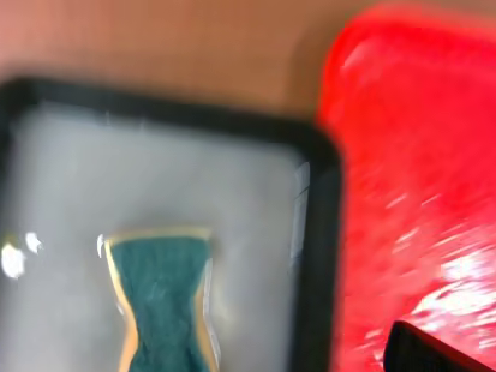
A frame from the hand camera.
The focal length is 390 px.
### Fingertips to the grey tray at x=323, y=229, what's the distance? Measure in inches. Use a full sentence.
From the fingertips, the distance to the grey tray at x=323, y=229 comes to 5 in.

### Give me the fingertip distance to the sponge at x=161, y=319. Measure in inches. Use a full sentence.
Measured from the fingertips, the sponge at x=161, y=319 is 4 in away.

